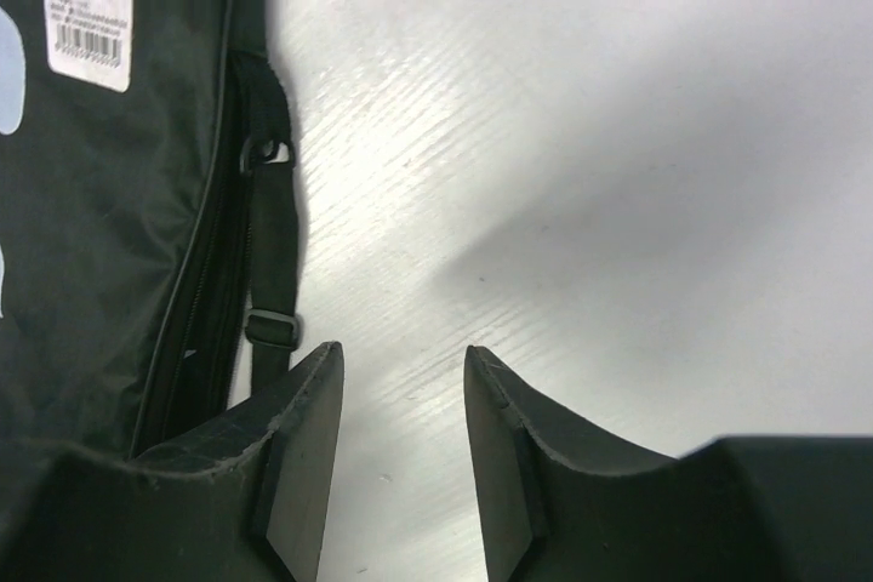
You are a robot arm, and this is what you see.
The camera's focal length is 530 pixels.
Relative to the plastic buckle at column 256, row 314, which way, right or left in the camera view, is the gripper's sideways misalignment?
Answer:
right
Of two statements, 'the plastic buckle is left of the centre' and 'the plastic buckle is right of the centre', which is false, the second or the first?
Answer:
the second
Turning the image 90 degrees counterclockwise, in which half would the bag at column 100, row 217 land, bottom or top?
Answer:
bottom
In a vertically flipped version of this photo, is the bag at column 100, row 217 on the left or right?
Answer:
left
